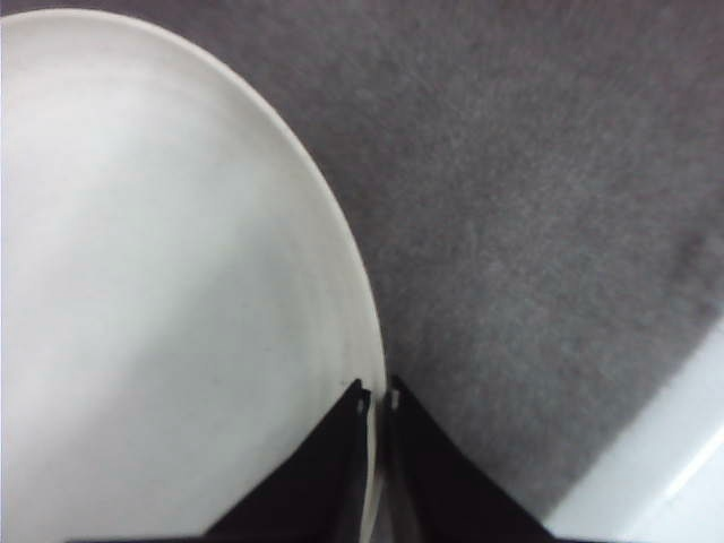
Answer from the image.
What depth does the camera see point (148, 156) at? Report lengths in millimeters.
approximately 157 mm
What depth would a depth sensor at the camera report for point (369, 201)? Report lengths in millimeters.
approximately 154 mm
Estimate how far from the lens point (300, 255) is. Report lengths in millimeters.
approximately 147 mm
Is point (664, 163) nearer than 100 mm to the camera or not?
no
What distance is there between point (510, 252) and point (369, 201)? Report lengths in millimeters.
approximately 44 mm
Length of the straight line joining point (454, 119) and point (236, 411)? Report lengths in millimeters.
approximately 107 mm
Now find how far point (664, 163) is from point (148, 156). Report lengths in millimeters.
approximately 148 mm
How far away from the viewer does point (510, 252) sit? Report lengths in millimeters.
approximately 147 mm
